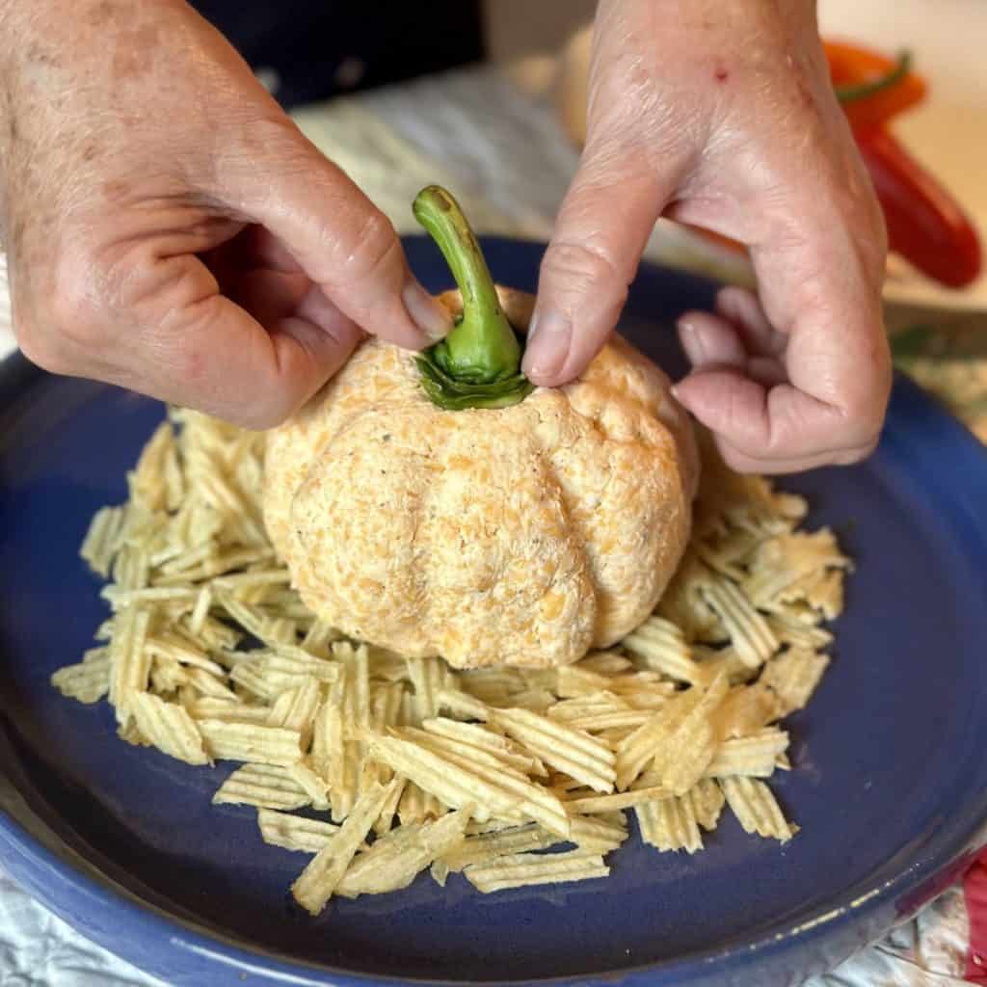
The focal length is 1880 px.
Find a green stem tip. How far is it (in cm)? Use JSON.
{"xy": [478, 326], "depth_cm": 46.9}
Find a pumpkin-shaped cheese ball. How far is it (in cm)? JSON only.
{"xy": [484, 505], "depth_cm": 46.8}
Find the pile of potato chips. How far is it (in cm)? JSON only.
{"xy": [432, 720], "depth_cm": 48.3}
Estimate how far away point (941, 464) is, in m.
0.571
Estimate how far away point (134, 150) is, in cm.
43.0
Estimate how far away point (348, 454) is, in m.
0.474
